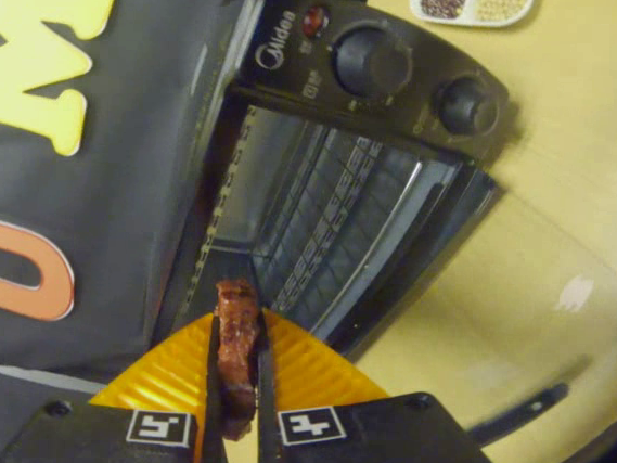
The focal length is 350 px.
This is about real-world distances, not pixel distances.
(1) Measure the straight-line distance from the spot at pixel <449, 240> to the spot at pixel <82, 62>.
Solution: 542 mm
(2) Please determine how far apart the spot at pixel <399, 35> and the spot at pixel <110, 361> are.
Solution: 841 mm
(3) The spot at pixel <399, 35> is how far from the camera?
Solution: 133 mm
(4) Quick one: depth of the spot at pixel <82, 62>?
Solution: 381 mm
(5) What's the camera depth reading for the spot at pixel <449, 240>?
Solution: 237 mm
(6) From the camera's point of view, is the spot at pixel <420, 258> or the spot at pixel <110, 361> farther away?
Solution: The spot at pixel <110, 361>
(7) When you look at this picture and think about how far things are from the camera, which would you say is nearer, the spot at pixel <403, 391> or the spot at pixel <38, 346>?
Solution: The spot at pixel <403, 391>
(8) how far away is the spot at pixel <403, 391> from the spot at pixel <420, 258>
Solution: 140 mm
